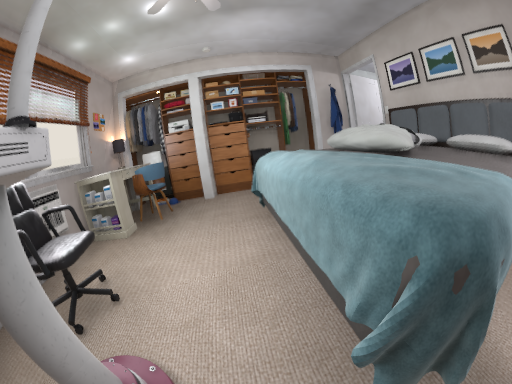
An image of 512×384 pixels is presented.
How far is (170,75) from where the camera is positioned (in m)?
2.649

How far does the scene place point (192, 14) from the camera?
146.4 cm

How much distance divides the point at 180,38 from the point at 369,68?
411.8 cm

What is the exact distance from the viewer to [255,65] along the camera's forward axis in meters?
2.812

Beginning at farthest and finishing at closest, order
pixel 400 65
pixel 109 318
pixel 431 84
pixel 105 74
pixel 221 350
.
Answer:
pixel 105 74 → pixel 400 65 → pixel 431 84 → pixel 109 318 → pixel 221 350

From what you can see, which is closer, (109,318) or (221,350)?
(221,350)

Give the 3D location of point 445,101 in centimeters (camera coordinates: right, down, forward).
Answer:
(204.1, -97.5, 120.9)

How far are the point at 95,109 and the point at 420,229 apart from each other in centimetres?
353.4

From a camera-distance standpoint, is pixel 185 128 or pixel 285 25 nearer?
pixel 285 25

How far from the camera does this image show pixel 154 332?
2.237 ft

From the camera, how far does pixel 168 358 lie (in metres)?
0.546

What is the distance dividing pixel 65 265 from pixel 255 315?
0.976 m

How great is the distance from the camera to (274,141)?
371.4 cm

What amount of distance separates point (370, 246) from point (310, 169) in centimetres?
47.1

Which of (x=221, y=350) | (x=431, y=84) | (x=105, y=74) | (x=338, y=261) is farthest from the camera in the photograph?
(x=105, y=74)

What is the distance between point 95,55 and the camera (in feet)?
4.895

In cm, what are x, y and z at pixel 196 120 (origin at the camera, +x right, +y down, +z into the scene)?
(-95.9, -115.2, 289.1)

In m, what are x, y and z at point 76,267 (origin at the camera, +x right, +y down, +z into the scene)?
(-1.722, 0.724, 1.196)

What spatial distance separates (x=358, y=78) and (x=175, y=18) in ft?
11.116

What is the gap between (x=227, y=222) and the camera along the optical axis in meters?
2.049

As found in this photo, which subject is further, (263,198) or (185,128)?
(185,128)

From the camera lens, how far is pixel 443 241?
196 mm

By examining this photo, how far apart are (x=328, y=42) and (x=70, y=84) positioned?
386.3 cm
